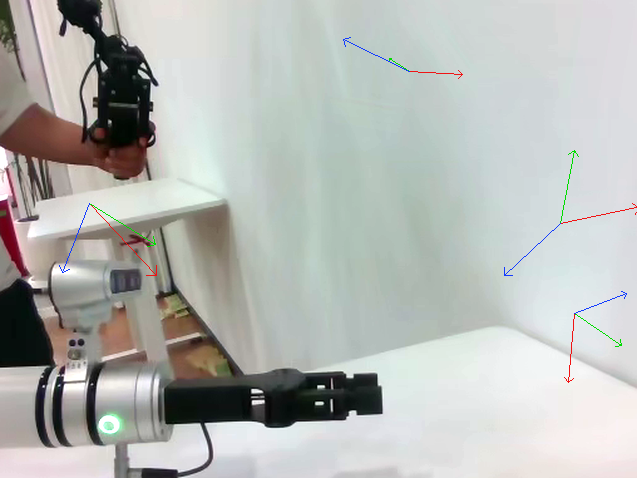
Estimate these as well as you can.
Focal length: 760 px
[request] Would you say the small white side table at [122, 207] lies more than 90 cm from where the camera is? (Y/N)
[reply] Y
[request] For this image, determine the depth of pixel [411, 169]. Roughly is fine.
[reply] About 103 cm
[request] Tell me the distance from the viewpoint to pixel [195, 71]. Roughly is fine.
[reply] About 203 cm
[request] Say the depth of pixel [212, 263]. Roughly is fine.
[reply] About 238 cm
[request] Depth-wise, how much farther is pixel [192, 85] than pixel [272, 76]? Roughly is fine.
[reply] About 63 cm
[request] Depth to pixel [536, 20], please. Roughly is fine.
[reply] About 74 cm
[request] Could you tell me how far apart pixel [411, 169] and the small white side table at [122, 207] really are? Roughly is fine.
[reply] About 129 cm
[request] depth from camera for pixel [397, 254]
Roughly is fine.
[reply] About 112 cm
